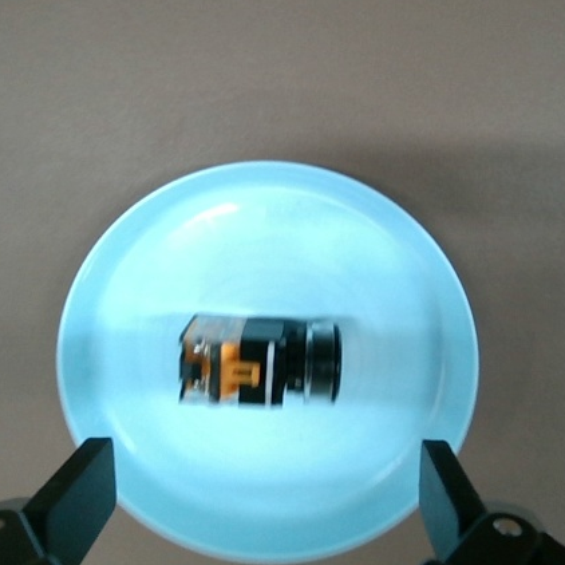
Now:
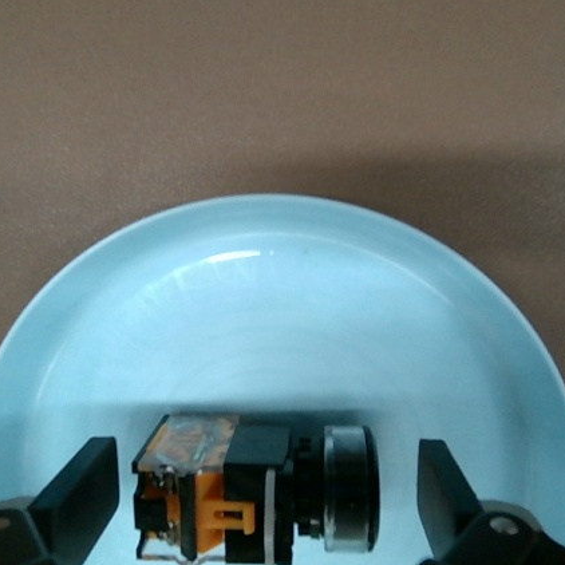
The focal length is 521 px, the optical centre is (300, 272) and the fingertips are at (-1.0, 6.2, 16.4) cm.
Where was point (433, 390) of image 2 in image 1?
[383, 305]
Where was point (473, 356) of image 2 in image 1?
[412, 284]
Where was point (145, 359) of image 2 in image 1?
[181, 275]
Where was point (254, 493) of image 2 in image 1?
[260, 358]
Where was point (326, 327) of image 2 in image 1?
[311, 257]
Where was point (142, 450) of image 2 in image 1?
[184, 331]
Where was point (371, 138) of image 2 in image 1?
[348, 125]
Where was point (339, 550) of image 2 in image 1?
[313, 402]
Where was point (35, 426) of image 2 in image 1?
[102, 323]
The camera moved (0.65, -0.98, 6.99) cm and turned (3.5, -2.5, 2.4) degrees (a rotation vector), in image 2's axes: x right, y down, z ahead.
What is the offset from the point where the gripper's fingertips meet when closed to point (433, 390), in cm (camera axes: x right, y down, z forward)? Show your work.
Match in image 1: (383, 305)
Lens distortion: small
Corrected for the turn = (383, 305) rotated by (-3.5, 2.5, -2.4) degrees = (409, 333)
Shift in y = 333 − 390 = -57 px
Pixels from centre = 333 − 272 = 61 px
Depth = (focal length × move down − pixels from centre × move ahead) / shift = (521 × (-0.98) − 61 × 6.99) / (-57) = (-510.58 − 426.39) / (-57) = -936.97 / (-57) = 16.4 cm
Right of the camera = (x − centre x) × depth / focal length = (433 − 300) × 16.4 / 521 = 4.2 cm
Down from the camera = (y − centre y) × depth / focal length = (390 − 272) × 16.4 / 521 = 3.7 cm
Offset = (right, down, depth) − fingertips = (4.2, 3.7, 16.4) − (-1.0, 6.2, 16.4) = (5.2, -2.5, 0.0) cm
Between the fingers? no
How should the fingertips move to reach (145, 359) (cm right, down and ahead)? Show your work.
Match in image 1: (181, 275)
Lens distortion: small
Corrected for the turn = (181, 275) rotated by (-3.5, 2.5, -2.4) degrees = (205, 311)
Shift in x = 205 − 145 = 60 px
Pixels from centre = 205 − 300 = -95 px
Depth = (focal length × move right − pixels from centre × move ahead) / shift = (521 × 0.65 − (-95) × 6.99) / 60 = (338.65 − (-664.05)) / 60 = 1002.7 / 60 = 16.7 cm
Right of the camera = (x − centre x) × depth / focal length = (145 − 300) × 16.7 / 521 = -5.0 cm
Down from the camera = (y − centre y) × depth / focal length = (359 − 272) × 16.7 / 521 = 2.8 cm
Offset = (right, down, depth) − fingertips = (-5.0, 2.8, 16.7) − (-1.0, 6.2, 16.4) = (-4.0, -3.4, 0.3) cm
Between the fingers? no
